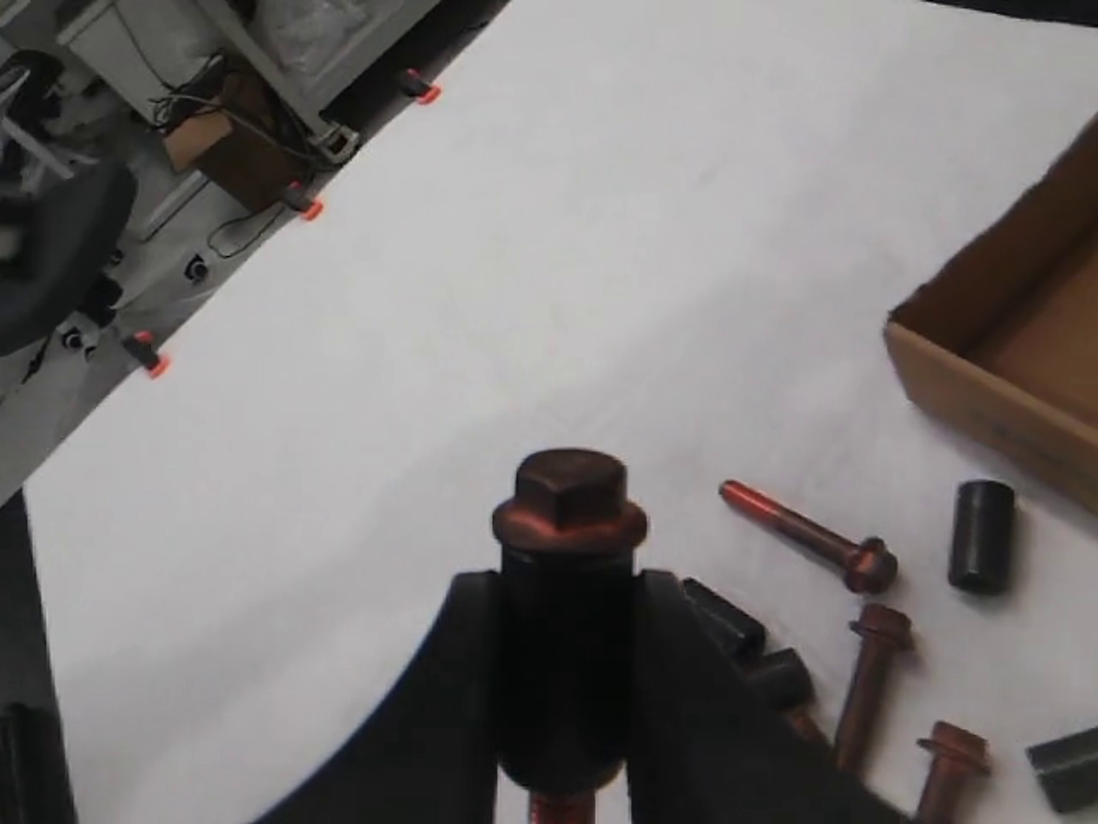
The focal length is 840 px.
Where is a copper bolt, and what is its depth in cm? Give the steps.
Pixel: (958, 751)
Edge pixels: (930, 772), (988, 773)
Size in the image = √((988 - 930)² + (773 - 772)²) = 58 px
Physical size ≈ 1.6 cm
Depth = focal length × physical size / size in the image = 840 × 1.6 / 58 = 23.2 cm
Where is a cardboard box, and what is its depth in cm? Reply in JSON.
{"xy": [992, 344], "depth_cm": 31.8}
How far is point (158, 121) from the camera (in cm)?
251.7
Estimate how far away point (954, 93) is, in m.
0.400
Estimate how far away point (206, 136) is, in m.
2.239
